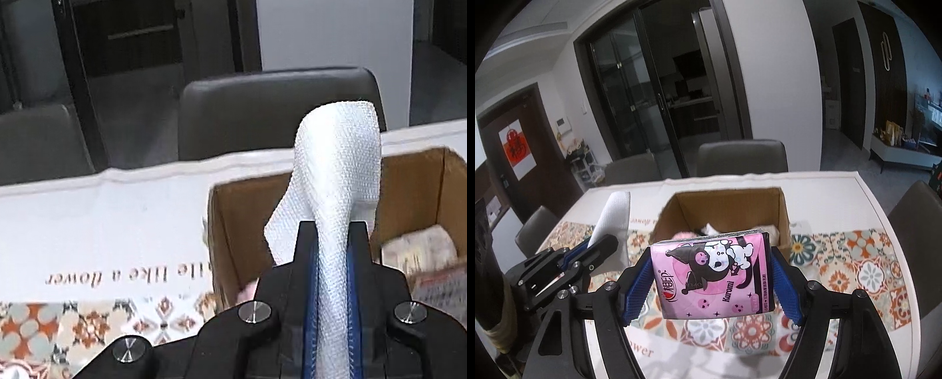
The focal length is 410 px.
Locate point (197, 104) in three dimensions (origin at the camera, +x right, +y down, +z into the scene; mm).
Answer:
(-67, -148, 720)

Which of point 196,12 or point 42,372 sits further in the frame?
point 196,12

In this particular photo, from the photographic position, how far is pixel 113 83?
327.8 centimetres

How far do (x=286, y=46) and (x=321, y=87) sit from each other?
0.78m

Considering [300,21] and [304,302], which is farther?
[300,21]

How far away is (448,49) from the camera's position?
3.01 meters

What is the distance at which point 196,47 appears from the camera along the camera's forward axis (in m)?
1.62

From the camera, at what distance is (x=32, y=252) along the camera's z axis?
0.56 m

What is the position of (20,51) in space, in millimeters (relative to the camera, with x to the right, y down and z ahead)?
(-939, -527, 1506)

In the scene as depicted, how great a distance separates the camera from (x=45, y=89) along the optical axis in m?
1.61

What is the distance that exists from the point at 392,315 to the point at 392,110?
1634 millimetres

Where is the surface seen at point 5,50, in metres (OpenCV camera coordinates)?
(-1.005, -0.525, 1.481)

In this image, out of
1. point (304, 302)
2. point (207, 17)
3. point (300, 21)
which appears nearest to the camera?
point (304, 302)

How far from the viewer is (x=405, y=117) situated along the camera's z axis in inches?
61.84

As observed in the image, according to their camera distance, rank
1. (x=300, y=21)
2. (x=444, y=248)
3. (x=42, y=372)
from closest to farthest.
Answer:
(x=444, y=248) < (x=42, y=372) < (x=300, y=21)

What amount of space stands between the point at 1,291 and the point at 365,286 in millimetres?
565

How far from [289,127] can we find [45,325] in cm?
50.9

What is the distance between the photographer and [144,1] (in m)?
3.03

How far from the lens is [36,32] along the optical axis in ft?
4.80

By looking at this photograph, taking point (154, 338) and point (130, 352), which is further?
point (154, 338)

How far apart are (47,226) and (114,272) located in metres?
0.18

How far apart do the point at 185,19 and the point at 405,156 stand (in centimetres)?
145.2

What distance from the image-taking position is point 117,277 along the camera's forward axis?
0.51 meters
